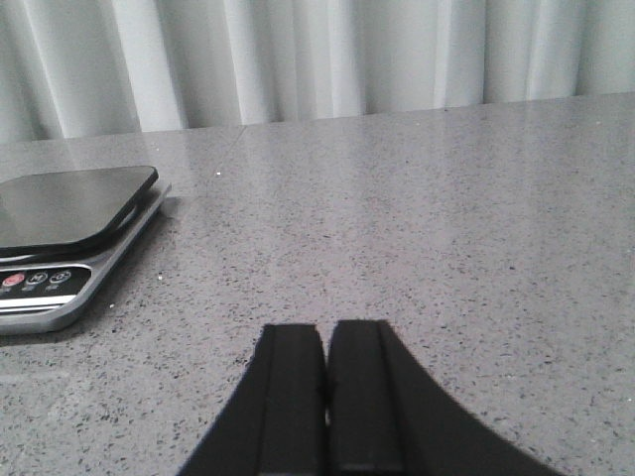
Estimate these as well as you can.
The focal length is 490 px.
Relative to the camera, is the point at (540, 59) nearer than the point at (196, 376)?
No.

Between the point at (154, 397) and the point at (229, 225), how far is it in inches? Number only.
7.2

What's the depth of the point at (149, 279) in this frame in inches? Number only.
13.1

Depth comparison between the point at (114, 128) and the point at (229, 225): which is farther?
point at (114, 128)

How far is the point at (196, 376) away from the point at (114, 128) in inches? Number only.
23.3

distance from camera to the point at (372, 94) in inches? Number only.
27.6

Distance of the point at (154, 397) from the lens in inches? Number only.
9.2

